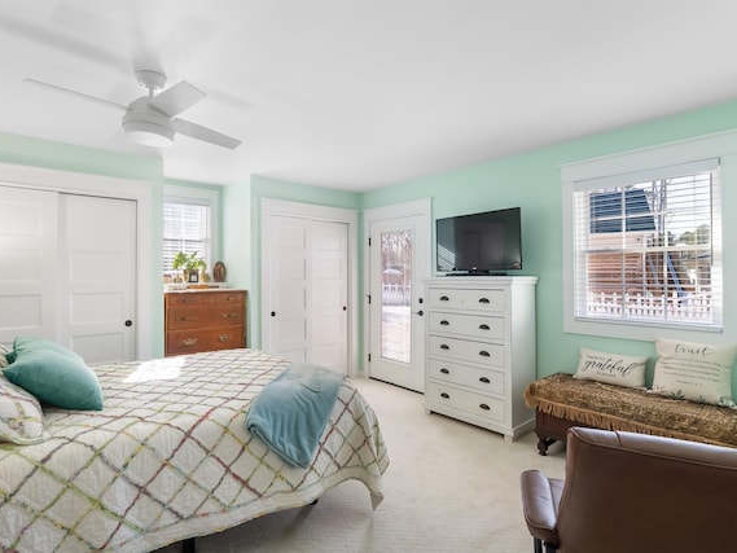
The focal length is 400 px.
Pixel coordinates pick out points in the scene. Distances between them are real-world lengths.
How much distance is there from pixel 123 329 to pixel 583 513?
372 cm

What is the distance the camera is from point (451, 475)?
2.70m

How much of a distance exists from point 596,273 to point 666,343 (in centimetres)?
72

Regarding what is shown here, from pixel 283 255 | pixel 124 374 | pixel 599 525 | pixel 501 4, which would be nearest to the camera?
pixel 599 525

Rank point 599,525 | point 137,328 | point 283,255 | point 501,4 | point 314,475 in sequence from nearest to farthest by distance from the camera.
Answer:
point 599,525 → point 501,4 → point 314,475 → point 137,328 → point 283,255

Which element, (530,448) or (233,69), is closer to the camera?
(233,69)

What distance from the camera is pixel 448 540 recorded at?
2.03 meters

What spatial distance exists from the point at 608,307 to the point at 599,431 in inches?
97.5

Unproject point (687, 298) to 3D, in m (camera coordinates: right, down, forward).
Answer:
(2.24, 0.16, 2.88)

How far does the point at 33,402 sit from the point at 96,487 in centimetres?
50

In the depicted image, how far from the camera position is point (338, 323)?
5.17 m

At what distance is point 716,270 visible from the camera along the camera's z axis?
2.75 metres

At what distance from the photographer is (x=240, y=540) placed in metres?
1.98

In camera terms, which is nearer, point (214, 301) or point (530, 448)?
point (530, 448)

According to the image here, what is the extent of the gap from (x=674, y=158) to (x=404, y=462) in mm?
2895

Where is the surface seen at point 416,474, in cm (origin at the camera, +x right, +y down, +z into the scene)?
(32, 135, 270)

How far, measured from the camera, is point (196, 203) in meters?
4.70

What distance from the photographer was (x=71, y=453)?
4.71ft

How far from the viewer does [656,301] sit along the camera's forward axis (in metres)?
3.03

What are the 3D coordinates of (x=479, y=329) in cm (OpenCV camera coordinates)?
(97, 47, 351)

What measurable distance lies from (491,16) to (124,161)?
3263mm

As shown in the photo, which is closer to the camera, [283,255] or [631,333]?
[631,333]

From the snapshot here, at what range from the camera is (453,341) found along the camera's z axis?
12.2 feet
